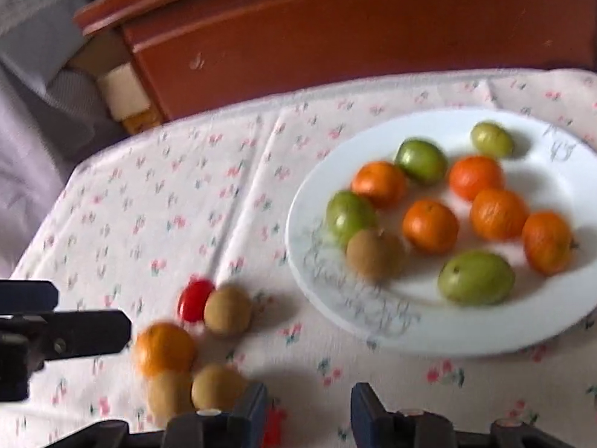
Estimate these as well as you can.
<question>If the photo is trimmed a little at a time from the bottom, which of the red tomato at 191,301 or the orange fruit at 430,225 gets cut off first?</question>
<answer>the red tomato</answer>
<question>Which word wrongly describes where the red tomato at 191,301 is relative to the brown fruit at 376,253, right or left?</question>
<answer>right</answer>
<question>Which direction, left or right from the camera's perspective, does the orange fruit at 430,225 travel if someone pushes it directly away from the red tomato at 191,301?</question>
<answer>right</answer>
